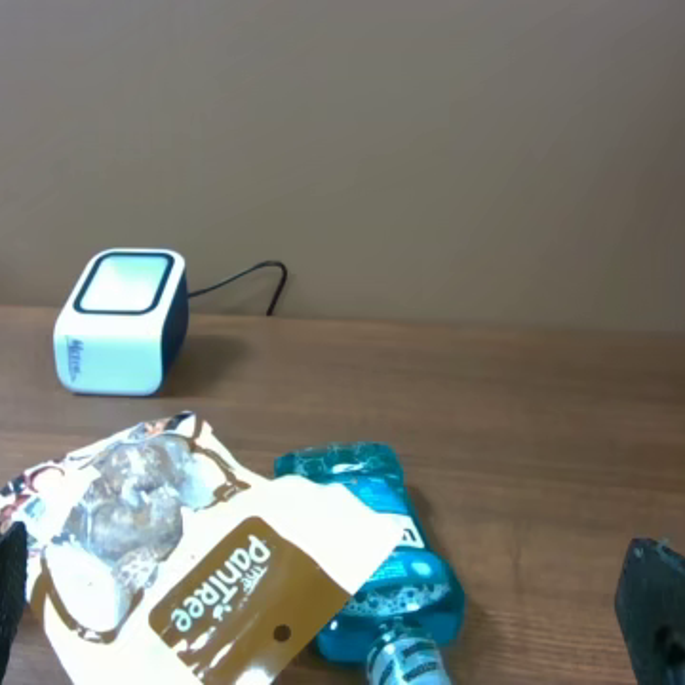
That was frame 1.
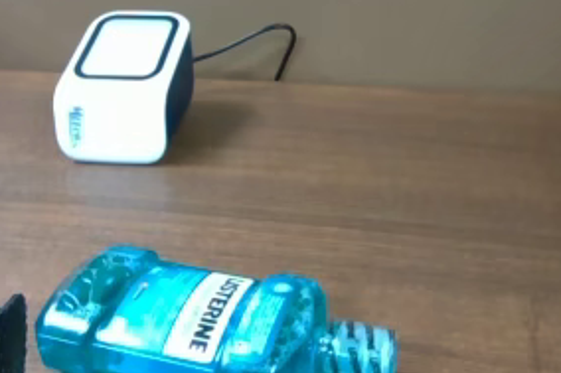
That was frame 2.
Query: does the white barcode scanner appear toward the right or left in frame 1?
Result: left
